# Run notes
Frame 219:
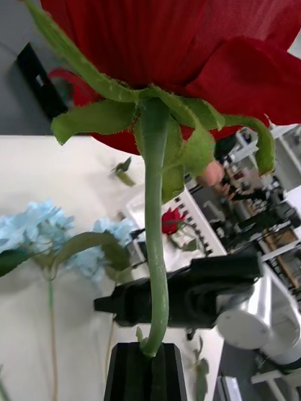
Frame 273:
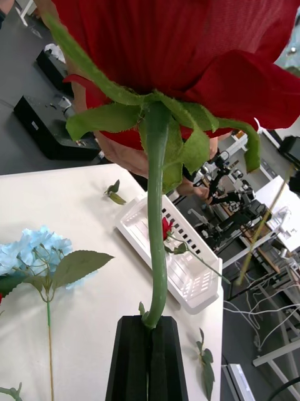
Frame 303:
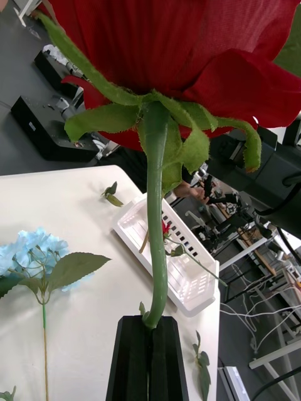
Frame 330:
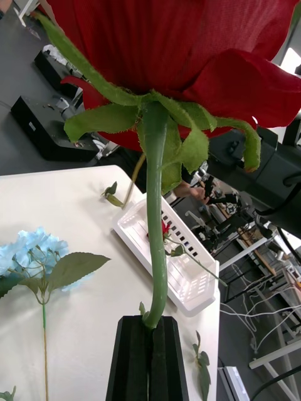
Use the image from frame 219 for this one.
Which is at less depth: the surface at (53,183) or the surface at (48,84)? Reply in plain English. The surface at (53,183) sits closer.
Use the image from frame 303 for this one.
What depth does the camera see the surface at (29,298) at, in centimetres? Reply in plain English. About 41 centimeters from the camera.
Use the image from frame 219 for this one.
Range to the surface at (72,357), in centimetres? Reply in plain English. 41 centimeters or so.
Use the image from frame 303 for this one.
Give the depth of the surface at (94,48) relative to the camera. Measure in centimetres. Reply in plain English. I'd say 8 centimeters.
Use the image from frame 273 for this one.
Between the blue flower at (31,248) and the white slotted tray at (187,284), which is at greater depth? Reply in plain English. The farther one is the white slotted tray.
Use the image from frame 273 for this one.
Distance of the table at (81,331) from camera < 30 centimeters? no
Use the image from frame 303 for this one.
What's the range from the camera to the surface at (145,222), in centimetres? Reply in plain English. Depth: 92 centimeters.
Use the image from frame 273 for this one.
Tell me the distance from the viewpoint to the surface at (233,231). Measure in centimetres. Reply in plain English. 119 centimeters, roughly.
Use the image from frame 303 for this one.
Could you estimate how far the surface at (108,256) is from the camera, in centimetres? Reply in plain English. Looks like 65 centimeters.
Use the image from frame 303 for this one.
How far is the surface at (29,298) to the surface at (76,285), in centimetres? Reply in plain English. Straight line: 10 centimeters.
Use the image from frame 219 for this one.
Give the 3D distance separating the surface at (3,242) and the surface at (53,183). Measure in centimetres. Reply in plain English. 24 centimeters
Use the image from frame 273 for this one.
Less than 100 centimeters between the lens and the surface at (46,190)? yes
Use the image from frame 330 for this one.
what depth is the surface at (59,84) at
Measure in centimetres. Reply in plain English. That's 324 centimeters.
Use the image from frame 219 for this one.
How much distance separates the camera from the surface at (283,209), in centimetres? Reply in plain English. The camera is 110 centimeters from the surface at (283,209).
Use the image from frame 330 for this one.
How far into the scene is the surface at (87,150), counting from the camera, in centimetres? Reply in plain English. The depth is 240 centimeters.
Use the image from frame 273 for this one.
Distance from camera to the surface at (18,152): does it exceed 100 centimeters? yes
